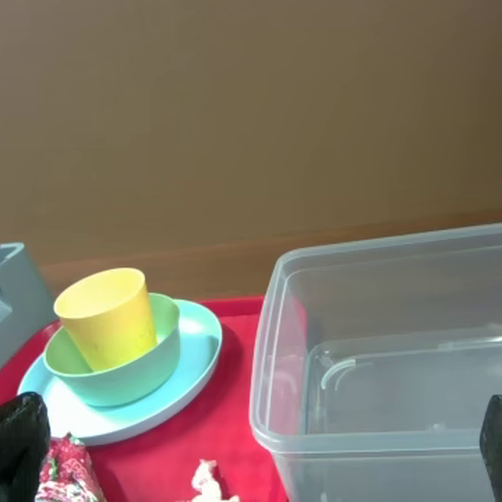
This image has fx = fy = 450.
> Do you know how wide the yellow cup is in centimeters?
6.4
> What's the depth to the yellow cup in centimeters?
35.6
